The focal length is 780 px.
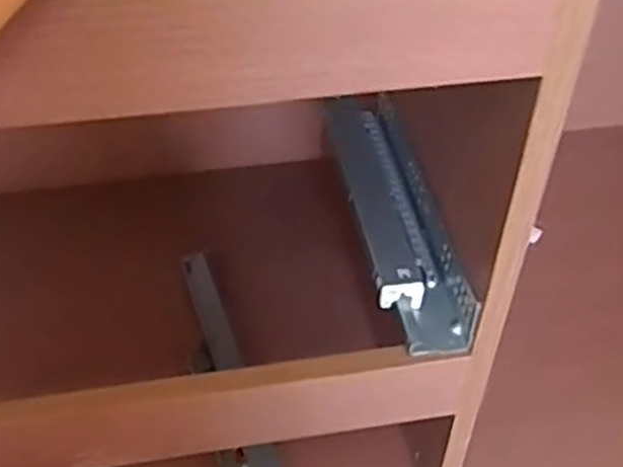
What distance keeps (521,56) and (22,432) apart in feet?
1.293

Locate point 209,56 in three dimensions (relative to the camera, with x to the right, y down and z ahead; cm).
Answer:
(-4.5, -7.7, 34.6)

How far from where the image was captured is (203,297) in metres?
0.886

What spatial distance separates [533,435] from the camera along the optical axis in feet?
2.679

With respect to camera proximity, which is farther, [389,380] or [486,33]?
[389,380]

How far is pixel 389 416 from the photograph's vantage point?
57.6 centimetres

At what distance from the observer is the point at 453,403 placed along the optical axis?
57.8 cm

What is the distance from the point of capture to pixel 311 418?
55.1cm

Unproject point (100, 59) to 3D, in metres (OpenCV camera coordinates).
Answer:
(-0.090, -0.074, 0.339)

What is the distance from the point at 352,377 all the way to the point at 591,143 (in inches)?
29.29

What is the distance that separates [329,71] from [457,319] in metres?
0.254

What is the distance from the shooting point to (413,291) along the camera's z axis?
1.807ft

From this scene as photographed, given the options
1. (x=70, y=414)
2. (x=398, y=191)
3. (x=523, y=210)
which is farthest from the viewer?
(x=398, y=191)

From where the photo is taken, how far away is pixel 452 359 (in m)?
0.537

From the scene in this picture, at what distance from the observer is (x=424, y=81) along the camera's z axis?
0.373 meters

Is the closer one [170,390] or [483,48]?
[483,48]

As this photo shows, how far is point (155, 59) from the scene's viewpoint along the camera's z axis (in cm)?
34.4

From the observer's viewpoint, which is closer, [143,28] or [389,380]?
[143,28]

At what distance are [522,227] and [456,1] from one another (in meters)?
0.161

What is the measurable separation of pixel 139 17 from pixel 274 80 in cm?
6.5

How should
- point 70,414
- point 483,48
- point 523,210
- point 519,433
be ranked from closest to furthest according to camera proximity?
1. point 483,48
2. point 523,210
3. point 70,414
4. point 519,433

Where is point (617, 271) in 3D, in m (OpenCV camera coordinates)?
(0.384, 0.049, 0.967)

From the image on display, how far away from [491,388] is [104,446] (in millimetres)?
471
